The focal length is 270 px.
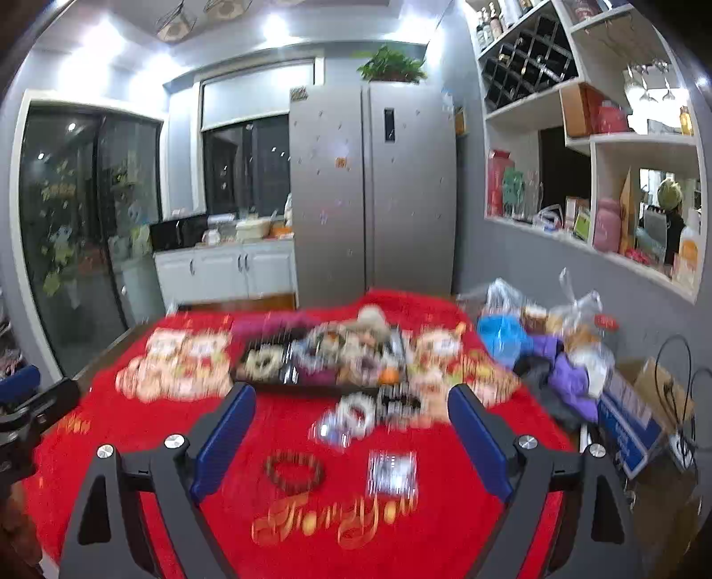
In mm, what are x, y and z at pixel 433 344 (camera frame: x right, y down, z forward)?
(175, 78, 557)

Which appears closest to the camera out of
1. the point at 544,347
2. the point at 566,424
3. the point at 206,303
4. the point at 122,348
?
the point at 566,424

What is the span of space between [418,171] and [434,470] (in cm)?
136.9

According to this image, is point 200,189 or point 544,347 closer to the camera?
point 544,347

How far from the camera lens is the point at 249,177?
2.095m

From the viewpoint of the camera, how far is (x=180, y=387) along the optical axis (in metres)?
0.448

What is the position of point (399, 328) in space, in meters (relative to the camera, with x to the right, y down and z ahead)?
(0.107, 0.046, 0.591)

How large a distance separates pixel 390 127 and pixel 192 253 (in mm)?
1660

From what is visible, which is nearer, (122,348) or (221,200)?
(122,348)

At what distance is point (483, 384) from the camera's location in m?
0.442

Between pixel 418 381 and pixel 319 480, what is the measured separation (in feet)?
0.850

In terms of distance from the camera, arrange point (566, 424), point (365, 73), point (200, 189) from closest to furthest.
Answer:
point (566, 424) < point (365, 73) < point (200, 189)

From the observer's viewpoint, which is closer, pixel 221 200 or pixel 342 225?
pixel 342 225

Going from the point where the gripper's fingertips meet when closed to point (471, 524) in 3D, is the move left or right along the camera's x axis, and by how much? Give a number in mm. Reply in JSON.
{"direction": "right", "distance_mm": 135}

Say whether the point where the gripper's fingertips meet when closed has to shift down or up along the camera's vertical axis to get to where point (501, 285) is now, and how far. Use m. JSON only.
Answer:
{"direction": "up", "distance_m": 0.099}

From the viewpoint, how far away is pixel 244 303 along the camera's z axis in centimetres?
88.1

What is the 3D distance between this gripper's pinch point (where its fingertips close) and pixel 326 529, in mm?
229

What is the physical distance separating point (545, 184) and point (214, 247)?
6.920 ft

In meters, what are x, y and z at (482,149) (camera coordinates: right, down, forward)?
(0.634, -0.762, 1.047)

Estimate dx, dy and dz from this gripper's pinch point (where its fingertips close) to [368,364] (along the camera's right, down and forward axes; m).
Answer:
(0.030, 0.063, 0.339)

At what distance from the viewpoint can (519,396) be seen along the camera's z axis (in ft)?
1.278

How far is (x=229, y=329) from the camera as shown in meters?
0.670

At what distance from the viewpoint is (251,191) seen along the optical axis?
7.029 feet

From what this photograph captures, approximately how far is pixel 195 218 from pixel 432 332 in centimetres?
208.5

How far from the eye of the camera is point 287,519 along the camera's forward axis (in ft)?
0.772

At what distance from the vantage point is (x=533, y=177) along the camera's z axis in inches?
35.26

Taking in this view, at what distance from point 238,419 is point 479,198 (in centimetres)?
140.6
